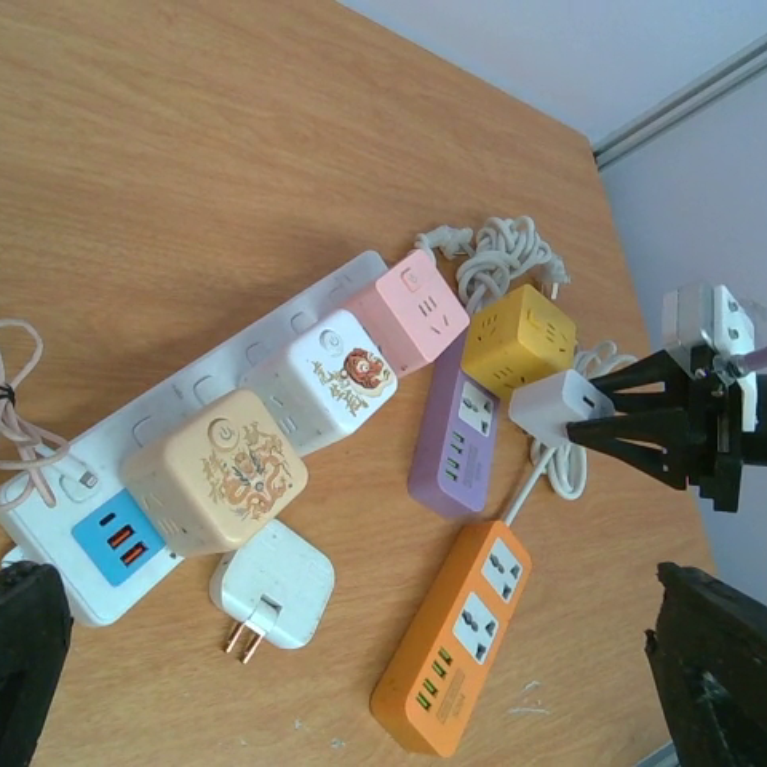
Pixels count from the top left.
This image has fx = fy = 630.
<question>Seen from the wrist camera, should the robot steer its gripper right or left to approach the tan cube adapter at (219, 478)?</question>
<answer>left</answer>
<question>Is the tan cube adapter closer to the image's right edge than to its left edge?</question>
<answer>no</answer>
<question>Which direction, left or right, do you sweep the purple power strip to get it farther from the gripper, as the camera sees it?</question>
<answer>right</answer>
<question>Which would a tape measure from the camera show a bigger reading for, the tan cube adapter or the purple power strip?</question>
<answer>the purple power strip</answer>
